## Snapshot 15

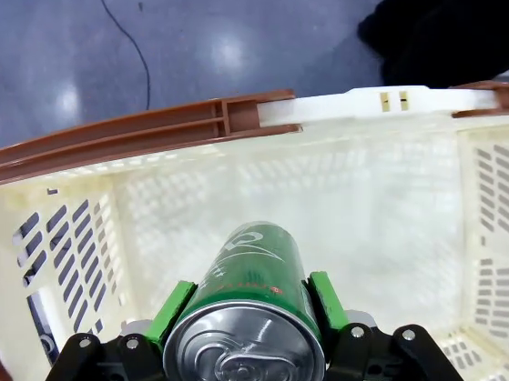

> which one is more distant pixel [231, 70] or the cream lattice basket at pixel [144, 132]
Pixel [231, 70].
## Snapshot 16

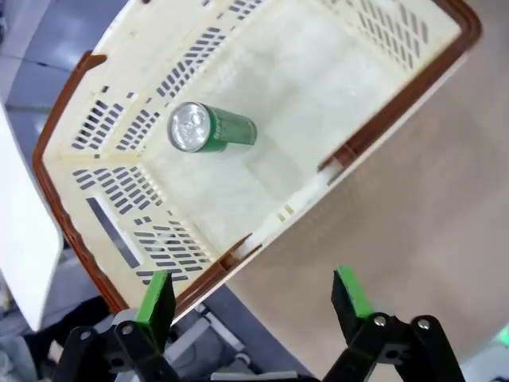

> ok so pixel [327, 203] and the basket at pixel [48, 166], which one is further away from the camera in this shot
Pixel [327, 203].
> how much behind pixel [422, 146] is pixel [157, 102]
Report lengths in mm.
62 millimeters.
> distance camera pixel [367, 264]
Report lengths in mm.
357 millimeters.
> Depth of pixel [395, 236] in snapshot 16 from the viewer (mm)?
340 millimeters.
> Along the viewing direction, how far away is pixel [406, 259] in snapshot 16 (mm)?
337 millimeters.
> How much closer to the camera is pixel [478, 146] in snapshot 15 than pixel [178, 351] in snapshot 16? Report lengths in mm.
899 millimeters.
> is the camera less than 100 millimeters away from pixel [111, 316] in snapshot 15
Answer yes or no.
No.
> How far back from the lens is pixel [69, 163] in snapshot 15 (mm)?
98 millimeters.
